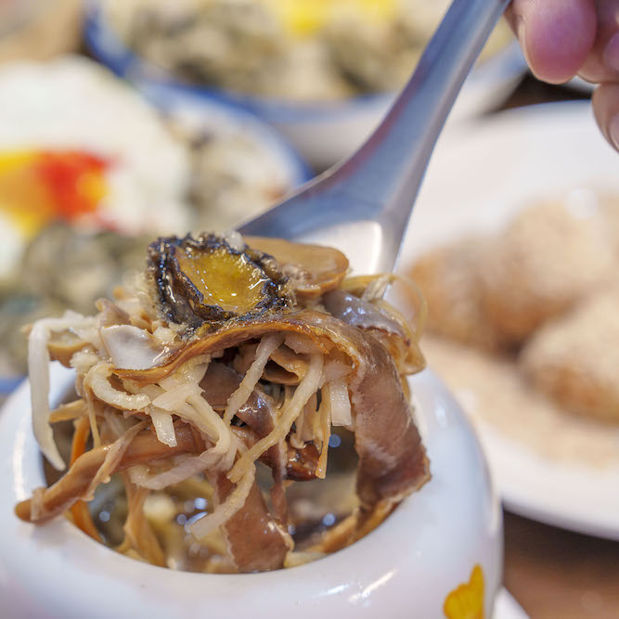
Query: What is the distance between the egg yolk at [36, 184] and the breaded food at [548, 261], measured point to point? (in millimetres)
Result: 132
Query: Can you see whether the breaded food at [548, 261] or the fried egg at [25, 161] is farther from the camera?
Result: fried egg
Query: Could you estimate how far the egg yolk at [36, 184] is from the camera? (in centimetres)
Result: 34.1
